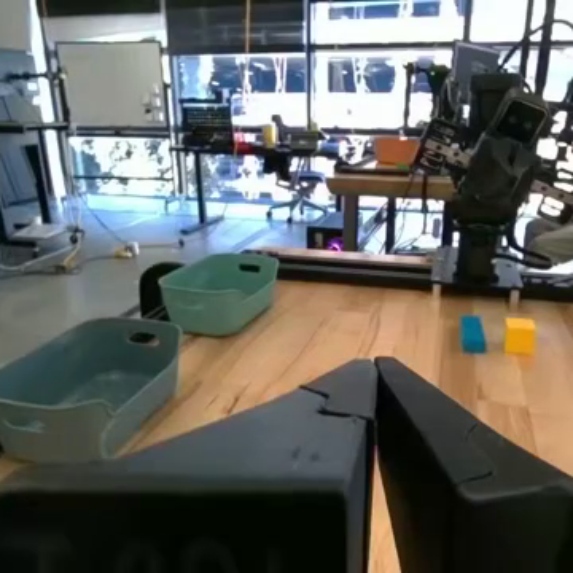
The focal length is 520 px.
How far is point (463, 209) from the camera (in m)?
0.708
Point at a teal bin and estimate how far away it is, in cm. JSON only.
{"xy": [72, 390], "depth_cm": 46.2}
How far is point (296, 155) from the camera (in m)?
4.372
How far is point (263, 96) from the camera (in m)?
4.327
